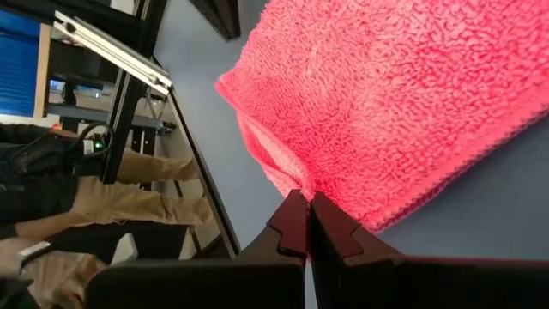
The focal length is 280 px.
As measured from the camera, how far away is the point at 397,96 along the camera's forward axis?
11.5 cm

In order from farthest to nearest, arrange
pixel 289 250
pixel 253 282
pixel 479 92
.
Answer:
pixel 479 92 > pixel 289 250 > pixel 253 282

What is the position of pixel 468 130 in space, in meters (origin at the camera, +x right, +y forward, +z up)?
(0.068, 0.097, 0.009)

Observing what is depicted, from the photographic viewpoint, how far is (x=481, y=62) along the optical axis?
97 millimetres

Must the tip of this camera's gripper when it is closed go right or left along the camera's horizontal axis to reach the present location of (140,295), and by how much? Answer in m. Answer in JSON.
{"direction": "left", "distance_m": 0.028}

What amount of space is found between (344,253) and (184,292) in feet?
0.124

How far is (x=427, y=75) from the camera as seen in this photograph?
10.8 cm

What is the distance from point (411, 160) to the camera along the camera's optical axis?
11.0 cm

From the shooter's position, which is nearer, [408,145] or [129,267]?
[129,267]

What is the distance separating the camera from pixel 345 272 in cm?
5.8

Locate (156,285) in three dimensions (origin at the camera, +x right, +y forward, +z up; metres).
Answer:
(-0.015, 0.034, -0.016)

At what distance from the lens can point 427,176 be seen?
10.5cm

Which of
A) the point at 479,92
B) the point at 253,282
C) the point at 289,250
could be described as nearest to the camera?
the point at 253,282

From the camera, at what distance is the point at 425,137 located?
0.107 meters

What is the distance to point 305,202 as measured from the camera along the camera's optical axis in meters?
0.093

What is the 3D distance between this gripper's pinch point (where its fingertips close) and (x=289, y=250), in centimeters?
4.8

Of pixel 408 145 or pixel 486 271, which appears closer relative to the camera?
pixel 486 271

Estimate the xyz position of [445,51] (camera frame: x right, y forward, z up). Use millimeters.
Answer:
(64, 104, 39)

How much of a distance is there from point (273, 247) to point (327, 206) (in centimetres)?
3.0

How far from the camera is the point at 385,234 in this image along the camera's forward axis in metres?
0.121

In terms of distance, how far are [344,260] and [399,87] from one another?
8.4cm

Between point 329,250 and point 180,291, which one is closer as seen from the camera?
point 180,291

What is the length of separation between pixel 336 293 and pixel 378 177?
67mm

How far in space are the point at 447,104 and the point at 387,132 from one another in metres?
0.024

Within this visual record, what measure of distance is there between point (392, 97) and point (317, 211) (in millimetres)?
65

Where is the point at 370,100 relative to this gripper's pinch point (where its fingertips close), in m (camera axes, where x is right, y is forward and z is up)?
(0.031, 0.015, 0.043)
